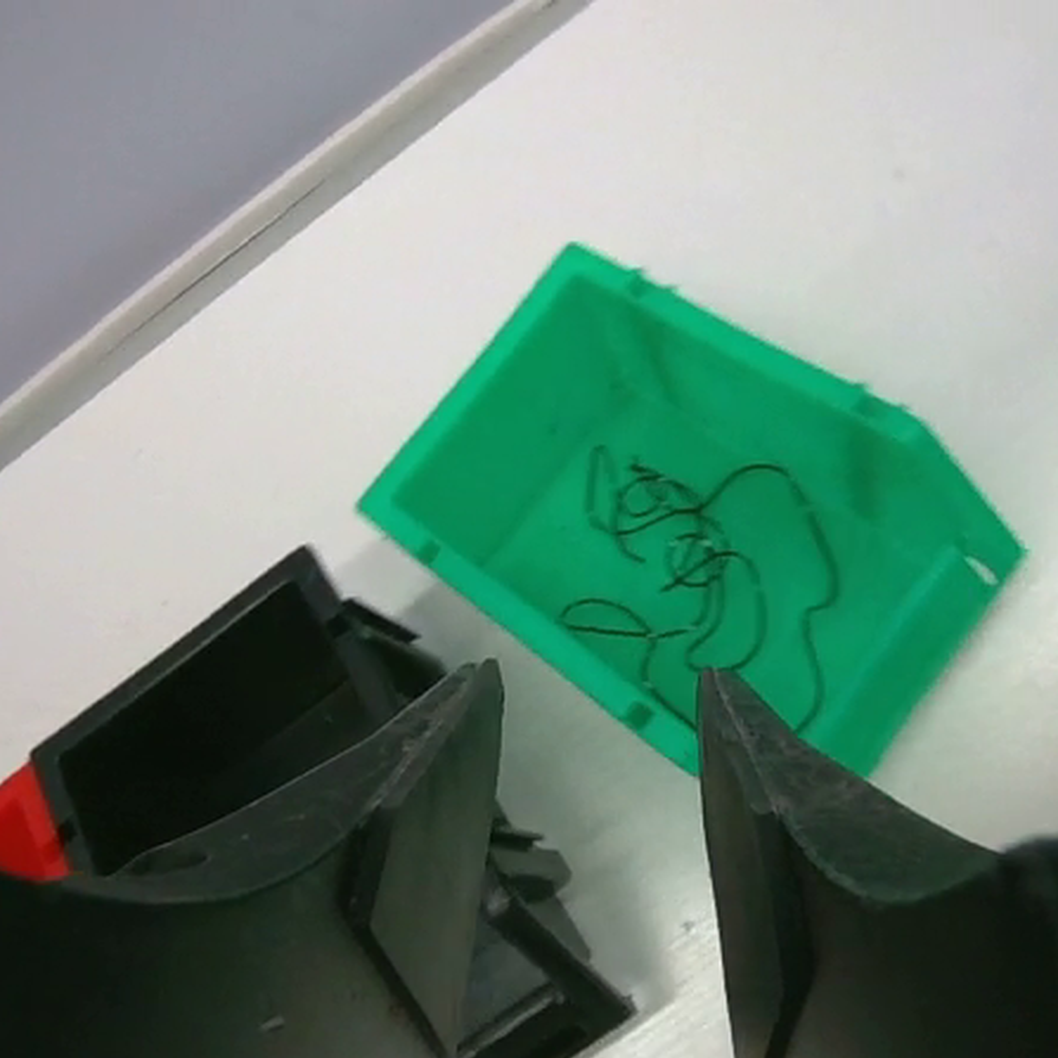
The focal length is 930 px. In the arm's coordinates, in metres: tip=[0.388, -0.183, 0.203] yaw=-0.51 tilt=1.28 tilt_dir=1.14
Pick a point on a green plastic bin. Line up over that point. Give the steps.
Green plastic bin: pixel (652, 491)
Going straight down, the gripper lands at: (770, 823)
Gap right in the picture: about -0.037 m
Gap up in the picture: about 0.128 m
Picture right, in the arm's axes = (cos(yaw), sin(yaw)) = (cos(-0.51), sin(-0.51)) = (0.873, -0.488)
Picture up, in the arm's axes = (-sin(yaw), cos(yaw)) = (0.488, 0.873)
Move = gap right * picture right + gap up * picture up = -0.037 * (0.873, -0.488) + 0.128 * (0.488, 0.873) = (0.030, 0.130) m
Target = tip + move = (0.388, -0.183) + (0.030, 0.130) = (0.418, -0.053) m
Distance to move = sqrt(0.030^2 + 0.130^2) = 0.133 m
Lined up to begin with (within 0.02 m)? 0.133 >= 0.02, so no
